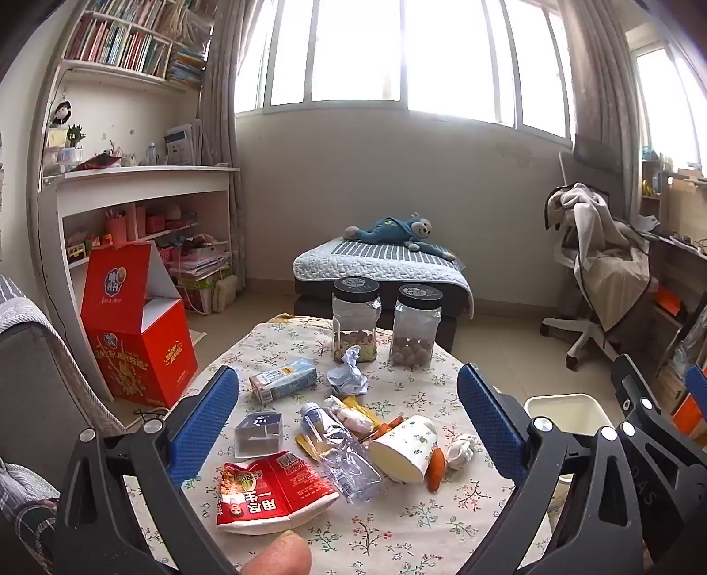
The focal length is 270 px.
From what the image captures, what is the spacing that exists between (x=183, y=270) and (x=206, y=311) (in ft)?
0.844

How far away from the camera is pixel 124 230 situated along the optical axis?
87.9 cm

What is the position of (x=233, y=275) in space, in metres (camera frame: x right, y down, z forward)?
(-0.643, -0.100, 1.441)

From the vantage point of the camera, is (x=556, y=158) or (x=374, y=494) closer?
(x=374, y=494)

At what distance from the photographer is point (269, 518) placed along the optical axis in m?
0.215

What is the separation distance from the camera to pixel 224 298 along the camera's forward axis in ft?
4.329

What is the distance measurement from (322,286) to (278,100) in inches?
45.29

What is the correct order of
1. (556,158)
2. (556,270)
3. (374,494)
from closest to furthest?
(374,494) → (556,158) → (556,270)

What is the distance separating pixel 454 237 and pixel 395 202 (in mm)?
356

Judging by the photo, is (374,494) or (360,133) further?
(360,133)

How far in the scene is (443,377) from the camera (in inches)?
20.42

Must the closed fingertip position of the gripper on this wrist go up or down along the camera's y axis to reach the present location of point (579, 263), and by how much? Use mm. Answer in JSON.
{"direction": "up", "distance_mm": 148}

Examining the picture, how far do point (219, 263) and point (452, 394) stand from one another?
123.7cm

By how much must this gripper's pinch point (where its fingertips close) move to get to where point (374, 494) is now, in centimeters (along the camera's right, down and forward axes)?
(3.5, 22.8, 15.4)

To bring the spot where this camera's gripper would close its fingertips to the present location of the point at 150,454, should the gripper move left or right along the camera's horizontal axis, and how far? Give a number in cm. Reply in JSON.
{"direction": "left", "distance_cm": 5.6}

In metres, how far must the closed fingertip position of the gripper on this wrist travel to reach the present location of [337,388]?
0.358

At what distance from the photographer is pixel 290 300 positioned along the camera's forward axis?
1.495 m

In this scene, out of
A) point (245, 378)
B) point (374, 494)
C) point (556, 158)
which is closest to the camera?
point (374, 494)

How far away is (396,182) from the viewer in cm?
126.5

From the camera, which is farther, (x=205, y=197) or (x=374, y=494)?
(x=205, y=197)

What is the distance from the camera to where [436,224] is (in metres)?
1.306

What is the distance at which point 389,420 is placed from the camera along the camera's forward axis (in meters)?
0.413

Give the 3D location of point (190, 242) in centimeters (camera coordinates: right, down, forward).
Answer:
(-77.0, -24.6, 115.9)

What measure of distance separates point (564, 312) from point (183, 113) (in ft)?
8.422

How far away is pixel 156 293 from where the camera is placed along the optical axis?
769mm

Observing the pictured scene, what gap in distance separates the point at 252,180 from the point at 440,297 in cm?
127.8

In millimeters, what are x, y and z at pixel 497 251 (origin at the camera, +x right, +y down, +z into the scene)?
(798, -222, 1294)
